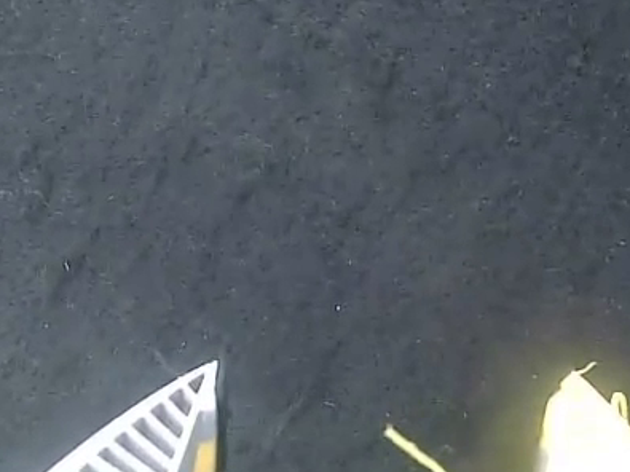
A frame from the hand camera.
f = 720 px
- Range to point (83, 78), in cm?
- Approx. 23.3 cm.
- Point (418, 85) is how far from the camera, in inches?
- Approx. 8.8 in.
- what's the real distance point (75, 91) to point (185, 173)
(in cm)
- Approx. 4.6 cm.
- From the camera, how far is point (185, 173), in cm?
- Approx. 22.3 cm.
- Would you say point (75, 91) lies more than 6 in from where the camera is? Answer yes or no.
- Yes.
